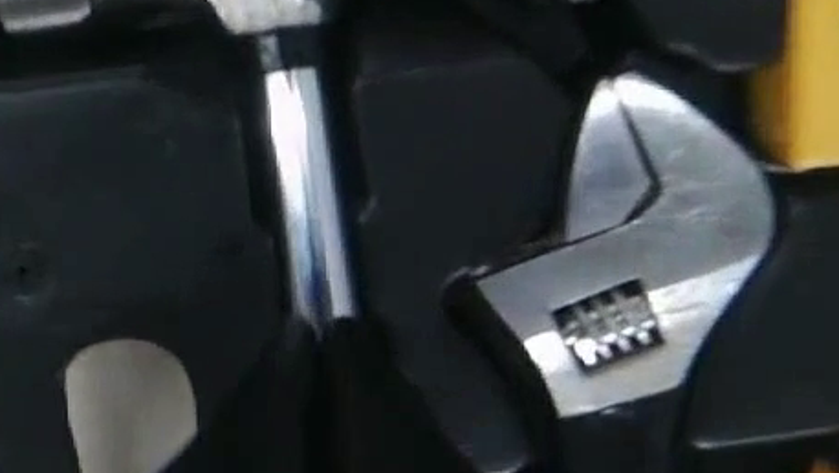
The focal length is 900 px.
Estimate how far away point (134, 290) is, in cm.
14.8
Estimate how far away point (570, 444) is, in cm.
16.4
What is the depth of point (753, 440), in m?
0.162
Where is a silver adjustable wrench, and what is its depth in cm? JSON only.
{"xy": [616, 310], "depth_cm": 15.5}
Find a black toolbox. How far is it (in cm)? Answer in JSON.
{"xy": [87, 154], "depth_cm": 14.3}
